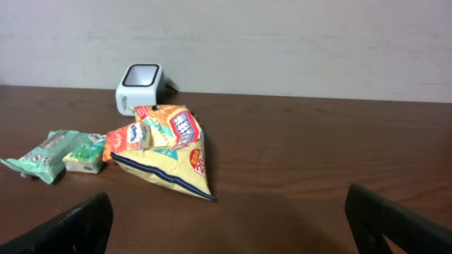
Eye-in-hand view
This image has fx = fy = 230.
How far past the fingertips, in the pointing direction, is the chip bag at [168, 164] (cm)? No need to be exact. 16 cm.
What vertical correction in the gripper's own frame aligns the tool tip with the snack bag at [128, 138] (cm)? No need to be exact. Down: 9 cm.
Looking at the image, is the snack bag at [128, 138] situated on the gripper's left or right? Left.
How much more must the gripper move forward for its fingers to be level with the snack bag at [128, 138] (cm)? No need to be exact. 24 cm.
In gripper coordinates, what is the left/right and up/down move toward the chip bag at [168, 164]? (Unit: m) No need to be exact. Left: 0.07 m, down: 0.09 m.
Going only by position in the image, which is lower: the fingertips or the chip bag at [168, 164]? The fingertips.
